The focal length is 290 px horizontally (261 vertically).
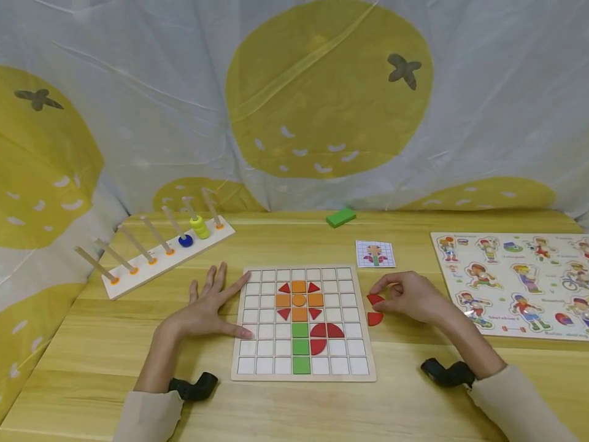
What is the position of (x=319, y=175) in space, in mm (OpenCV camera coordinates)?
(51, -105, 608)

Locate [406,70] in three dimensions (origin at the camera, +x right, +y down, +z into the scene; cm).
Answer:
(16.0, -24.1, 43.0)

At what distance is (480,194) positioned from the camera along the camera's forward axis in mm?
589

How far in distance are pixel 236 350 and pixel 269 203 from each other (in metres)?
0.349

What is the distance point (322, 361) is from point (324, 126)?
430 millimetres

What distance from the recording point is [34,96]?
0.458m

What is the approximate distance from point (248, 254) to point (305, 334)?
217 mm

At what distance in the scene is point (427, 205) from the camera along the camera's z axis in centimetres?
63.7

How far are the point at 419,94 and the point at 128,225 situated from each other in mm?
649

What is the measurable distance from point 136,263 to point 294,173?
0.392m

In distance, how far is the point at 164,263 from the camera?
60.4 centimetres

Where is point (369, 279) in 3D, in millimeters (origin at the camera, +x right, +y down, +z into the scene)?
(142, 124, 565)

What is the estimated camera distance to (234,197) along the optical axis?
0.656 meters

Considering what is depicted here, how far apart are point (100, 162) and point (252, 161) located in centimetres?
34.2

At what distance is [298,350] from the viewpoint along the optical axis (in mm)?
469

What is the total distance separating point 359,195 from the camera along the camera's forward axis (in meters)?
0.636

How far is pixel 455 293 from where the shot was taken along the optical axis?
0.526m

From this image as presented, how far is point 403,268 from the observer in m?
0.575
